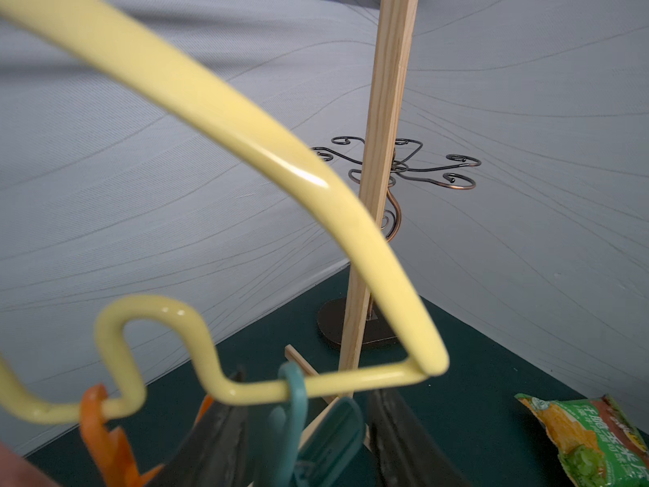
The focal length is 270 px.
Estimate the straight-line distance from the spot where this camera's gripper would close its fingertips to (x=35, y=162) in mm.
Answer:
377

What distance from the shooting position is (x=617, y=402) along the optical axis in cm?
44.7

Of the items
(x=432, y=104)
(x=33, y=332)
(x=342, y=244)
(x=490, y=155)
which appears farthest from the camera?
(x=432, y=104)

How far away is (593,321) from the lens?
0.477 metres

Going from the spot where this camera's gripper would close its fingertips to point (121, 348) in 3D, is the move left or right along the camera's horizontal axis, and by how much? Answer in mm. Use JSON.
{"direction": "left", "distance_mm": 53}

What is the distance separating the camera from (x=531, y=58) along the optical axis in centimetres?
41.8

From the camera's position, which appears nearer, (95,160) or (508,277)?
(95,160)

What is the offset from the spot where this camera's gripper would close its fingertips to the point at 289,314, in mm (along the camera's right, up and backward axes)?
(-71, -95, -494)

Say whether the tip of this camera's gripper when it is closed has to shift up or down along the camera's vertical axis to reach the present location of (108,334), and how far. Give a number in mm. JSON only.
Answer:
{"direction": "up", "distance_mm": 24}

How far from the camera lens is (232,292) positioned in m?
0.535

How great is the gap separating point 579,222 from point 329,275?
47.8 centimetres

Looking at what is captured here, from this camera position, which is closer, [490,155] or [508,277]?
[490,155]

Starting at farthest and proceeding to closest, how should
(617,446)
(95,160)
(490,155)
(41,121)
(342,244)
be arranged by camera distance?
1. (490,155)
2. (617,446)
3. (95,160)
4. (41,121)
5. (342,244)

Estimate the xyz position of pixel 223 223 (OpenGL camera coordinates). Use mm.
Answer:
(-176, 32, -463)

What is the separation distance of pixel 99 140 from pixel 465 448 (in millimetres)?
610

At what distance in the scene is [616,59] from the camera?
0.363 meters

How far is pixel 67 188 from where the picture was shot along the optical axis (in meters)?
0.302

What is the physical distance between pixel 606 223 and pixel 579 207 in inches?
1.45

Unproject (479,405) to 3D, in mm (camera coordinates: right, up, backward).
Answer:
(244, -240, -455)

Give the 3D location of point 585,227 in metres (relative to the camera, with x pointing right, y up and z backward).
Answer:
(0.400, 0.023, -0.442)

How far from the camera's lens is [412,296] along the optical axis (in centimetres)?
6.9

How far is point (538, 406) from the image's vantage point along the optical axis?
1.389 feet

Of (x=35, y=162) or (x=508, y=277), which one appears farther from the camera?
(x=508, y=277)

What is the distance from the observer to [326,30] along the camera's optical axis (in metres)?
0.451

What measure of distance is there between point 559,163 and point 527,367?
1.087 ft

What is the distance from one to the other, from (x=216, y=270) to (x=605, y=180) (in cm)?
61.8

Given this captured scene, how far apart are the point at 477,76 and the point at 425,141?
0.133 metres
